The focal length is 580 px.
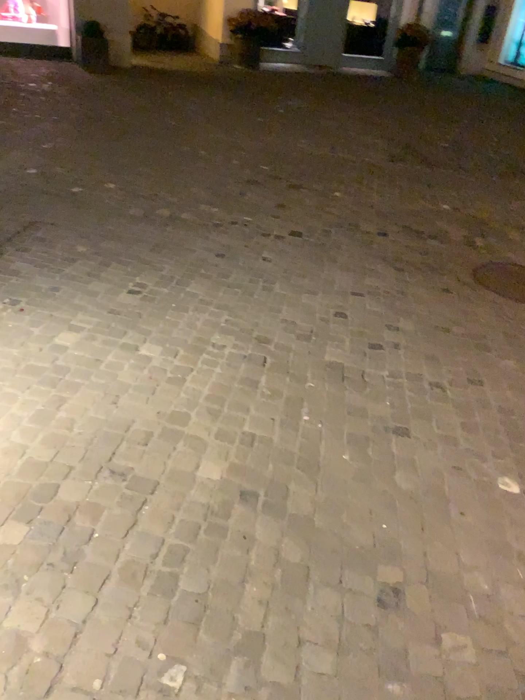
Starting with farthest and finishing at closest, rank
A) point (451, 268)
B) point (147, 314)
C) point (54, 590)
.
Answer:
point (451, 268) → point (147, 314) → point (54, 590)

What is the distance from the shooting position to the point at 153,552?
1.80 metres

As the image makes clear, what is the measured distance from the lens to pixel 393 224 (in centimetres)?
488

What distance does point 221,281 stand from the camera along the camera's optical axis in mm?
3658

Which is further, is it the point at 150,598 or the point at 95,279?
the point at 95,279

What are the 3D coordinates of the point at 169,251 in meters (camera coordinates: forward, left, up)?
(3.97, 0.63, 0.62)

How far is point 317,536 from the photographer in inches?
76.6

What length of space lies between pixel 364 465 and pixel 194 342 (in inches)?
44.3

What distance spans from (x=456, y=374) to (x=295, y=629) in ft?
5.76

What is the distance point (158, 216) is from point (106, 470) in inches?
111

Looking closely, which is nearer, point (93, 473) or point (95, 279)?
point (93, 473)

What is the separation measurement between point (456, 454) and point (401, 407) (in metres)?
0.35

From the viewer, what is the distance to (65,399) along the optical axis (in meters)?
2.44

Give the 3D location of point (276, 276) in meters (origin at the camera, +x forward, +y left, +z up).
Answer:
(3.82, -0.10, 0.44)

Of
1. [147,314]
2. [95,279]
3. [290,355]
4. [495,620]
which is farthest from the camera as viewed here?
[95,279]

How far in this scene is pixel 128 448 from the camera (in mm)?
2203

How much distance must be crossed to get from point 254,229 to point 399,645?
3.34 metres

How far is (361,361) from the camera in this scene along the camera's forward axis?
2.98 m

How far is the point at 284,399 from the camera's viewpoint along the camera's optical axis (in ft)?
8.58

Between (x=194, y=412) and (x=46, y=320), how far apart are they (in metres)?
1.10

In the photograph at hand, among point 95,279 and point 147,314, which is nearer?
point 147,314

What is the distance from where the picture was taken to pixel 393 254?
4.39 m

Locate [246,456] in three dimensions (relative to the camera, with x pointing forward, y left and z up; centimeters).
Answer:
(224, 6, -44)
